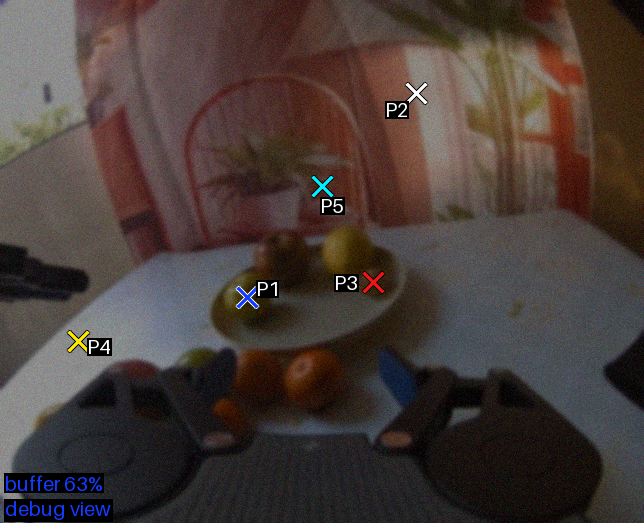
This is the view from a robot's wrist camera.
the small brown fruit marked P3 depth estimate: 274mm.
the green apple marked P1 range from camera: 278mm.
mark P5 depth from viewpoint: 569mm.
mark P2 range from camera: 436mm.
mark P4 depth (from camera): 351mm.
